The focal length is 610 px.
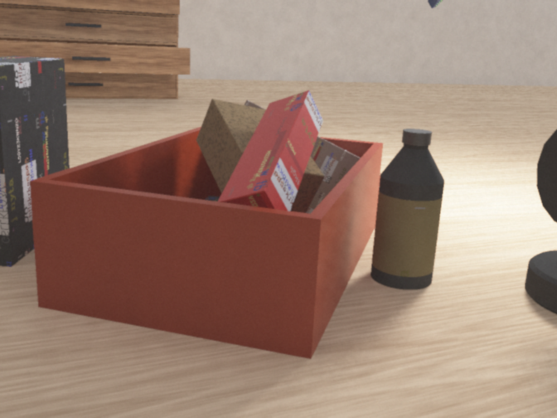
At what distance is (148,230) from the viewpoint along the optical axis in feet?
1.670

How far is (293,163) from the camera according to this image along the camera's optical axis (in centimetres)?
55.3

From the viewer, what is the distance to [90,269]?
21.12 inches

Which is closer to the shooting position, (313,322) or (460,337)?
(313,322)

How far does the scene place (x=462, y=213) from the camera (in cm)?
93.9

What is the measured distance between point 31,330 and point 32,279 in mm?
113

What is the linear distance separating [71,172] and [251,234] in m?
0.200

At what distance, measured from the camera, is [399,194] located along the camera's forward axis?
618mm

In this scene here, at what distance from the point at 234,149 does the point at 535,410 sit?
35.4 cm

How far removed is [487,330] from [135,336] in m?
0.319

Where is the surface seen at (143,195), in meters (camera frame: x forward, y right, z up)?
(0.504, -0.112, 0.011)

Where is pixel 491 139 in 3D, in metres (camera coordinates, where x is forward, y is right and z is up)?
(1.678, 0.594, 0.193)

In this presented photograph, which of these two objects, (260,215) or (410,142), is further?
(410,142)

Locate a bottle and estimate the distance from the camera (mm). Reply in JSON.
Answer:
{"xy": [408, 216], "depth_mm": 620}

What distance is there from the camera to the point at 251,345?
50.9 cm

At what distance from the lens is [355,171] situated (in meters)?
0.634

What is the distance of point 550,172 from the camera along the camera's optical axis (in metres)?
0.610

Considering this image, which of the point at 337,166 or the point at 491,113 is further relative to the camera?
the point at 491,113
